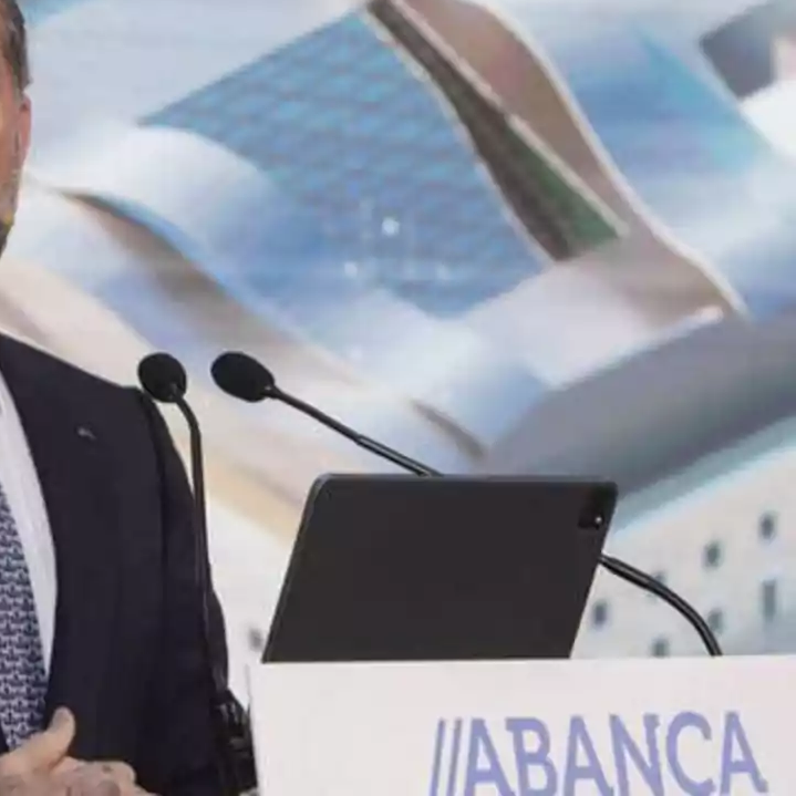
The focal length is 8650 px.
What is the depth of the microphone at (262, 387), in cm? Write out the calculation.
Edge pixels: (213, 360), (714, 634)
Physical size across the line of sight ~ 37.7 cm
Size in pixels = sqrt((714 - 213)**2 + (634 - 360)**2) = 571 px
Depth = focal length * physical size / size in pixels = 8650 * 37.7 / 571 = 571.1 cm
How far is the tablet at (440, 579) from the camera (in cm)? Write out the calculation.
Edge pixels: (288, 568), (598, 568)
Physical size across the line of sight ~ 19.7 cm
Size in pixels = 598 - 288 = 310 px
Depth = focal length * physical size / size in pixels = 8650 * 19.7 / 310 = 549.7 cm
